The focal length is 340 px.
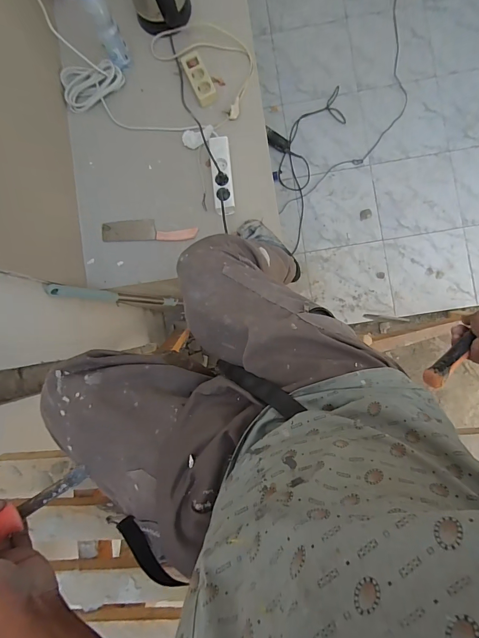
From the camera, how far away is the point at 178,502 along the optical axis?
0.406 meters

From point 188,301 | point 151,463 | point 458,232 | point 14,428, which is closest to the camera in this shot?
point 151,463

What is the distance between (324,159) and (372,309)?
798mm

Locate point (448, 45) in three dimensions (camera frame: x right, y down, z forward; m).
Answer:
(1.019, -1.329, 1.664)

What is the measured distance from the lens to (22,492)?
556 millimetres

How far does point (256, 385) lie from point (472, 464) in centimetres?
25.0

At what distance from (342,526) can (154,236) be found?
3.064ft

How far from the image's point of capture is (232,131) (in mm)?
987

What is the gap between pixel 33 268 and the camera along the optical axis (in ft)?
4.064

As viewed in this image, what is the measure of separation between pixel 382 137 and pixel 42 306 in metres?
1.720

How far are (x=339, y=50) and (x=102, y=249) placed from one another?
64.30 inches

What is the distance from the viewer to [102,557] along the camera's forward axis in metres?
0.589

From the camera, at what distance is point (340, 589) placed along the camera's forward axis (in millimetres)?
172

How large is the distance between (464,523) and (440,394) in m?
1.787

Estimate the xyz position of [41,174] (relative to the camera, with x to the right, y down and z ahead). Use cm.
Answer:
(-68.1, -49.7, 121.8)

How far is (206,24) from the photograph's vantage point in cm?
101.0

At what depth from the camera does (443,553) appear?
0.536 feet

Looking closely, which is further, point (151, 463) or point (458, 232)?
point (458, 232)

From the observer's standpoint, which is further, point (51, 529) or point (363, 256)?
point (363, 256)

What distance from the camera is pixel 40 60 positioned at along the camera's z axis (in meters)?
1.195

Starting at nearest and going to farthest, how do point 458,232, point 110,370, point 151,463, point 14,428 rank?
point 151,463, point 110,370, point 14,428, point 458,232

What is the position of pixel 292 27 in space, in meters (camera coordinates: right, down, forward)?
(0.272, -1.490, 1.777)

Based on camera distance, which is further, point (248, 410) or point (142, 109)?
point (142, 109)
